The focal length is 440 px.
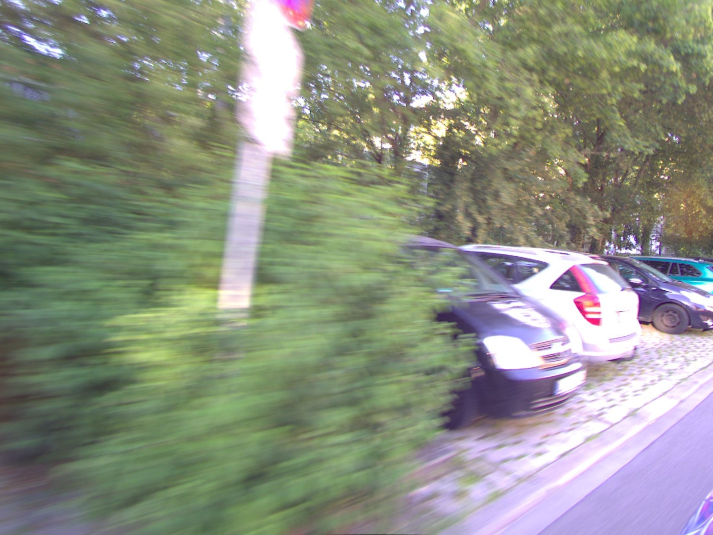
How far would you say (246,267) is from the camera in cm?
241

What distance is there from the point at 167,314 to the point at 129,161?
2.50 metres

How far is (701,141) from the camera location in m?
11.6

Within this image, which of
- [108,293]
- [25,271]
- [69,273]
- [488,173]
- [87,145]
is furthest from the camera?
[488,173]

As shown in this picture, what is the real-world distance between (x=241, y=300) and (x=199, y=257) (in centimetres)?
35

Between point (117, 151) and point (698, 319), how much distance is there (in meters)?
10.1

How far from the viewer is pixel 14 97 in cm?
327

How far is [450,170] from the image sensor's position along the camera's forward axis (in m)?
10.5

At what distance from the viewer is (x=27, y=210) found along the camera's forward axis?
3.41 m

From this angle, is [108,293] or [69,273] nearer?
[108,293]

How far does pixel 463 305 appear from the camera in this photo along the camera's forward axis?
11.9 feet

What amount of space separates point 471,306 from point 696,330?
8162mm

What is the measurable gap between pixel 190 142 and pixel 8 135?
181 centimetres

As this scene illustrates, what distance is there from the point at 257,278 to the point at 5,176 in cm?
250

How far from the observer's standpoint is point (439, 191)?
9.13m

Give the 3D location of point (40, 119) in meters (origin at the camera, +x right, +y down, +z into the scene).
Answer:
(-2.60, -1.18, 3.78)

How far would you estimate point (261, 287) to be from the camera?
95.5 inches

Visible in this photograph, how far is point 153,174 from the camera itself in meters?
4.60

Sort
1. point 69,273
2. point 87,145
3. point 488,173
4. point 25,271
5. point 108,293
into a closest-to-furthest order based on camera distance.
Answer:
point 108,293 → point 69,273 → point 25,271 → point 87,145 → point 488,173

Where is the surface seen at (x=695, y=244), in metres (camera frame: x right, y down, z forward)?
(17.39, -1.14, 21.85)

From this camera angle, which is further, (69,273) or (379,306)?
(379,306)

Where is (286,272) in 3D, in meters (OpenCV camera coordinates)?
(-0.37, 0.03, 2.34)

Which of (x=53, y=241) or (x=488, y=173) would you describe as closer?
(x=53, y=241)
